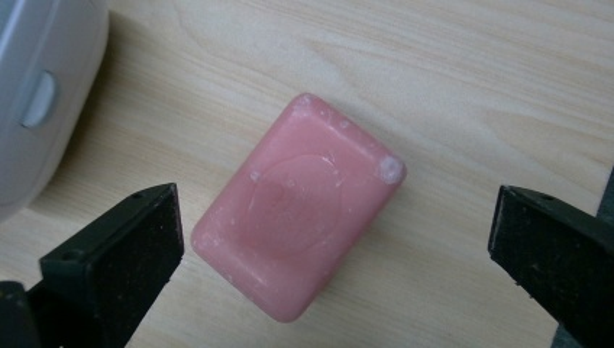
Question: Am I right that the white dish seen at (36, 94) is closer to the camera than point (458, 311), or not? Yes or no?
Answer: yes

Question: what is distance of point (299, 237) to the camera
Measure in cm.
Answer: 11 cm

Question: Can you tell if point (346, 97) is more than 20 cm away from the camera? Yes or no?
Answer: no

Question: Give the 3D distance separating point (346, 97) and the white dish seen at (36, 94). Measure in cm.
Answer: 12 cm

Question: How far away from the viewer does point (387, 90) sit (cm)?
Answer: 14 cm

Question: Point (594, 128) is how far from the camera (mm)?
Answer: 136 mm

